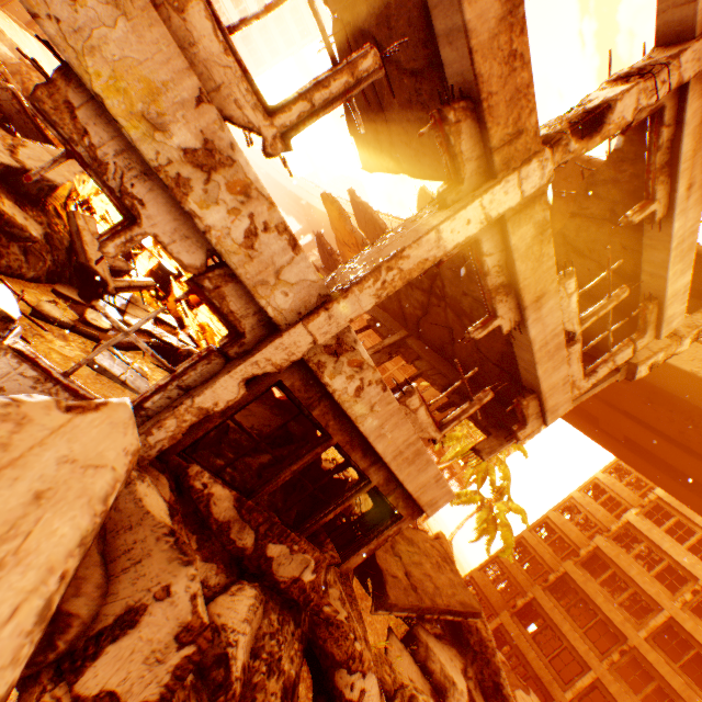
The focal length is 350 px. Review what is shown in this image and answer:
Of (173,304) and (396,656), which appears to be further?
(173,304)

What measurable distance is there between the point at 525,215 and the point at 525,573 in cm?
3649

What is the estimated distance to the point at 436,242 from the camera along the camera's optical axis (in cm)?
402

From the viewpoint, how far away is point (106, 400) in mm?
2705

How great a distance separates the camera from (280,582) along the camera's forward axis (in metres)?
4.28

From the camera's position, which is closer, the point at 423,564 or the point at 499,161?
the point at 499,161

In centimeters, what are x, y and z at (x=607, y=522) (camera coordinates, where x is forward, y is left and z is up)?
(3072, -2242, -1502)

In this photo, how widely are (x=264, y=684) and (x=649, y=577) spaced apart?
31.4 metres

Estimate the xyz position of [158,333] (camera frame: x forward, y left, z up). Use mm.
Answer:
(7133, 3912, 345)

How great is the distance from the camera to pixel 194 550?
4.04 metres

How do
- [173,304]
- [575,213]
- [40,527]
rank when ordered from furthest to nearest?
[173,304], [575,213], [40,527]

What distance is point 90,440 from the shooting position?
2518 millimetres

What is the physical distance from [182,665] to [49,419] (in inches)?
84.9

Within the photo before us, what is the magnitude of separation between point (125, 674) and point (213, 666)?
1158 mm

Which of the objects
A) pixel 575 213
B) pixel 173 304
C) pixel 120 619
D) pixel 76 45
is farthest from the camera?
pixel 173 304

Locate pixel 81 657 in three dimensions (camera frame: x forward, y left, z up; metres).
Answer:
(2.54, 1.95, -2.22)

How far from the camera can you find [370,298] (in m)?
4.02

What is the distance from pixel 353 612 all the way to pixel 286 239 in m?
6.35

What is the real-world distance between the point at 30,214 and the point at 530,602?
34092 mm

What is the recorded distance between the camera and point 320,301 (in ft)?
12.7

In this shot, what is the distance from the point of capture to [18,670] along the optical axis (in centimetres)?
191

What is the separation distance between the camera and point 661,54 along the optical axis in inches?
171

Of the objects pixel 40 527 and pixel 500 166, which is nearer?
pixel 40 527
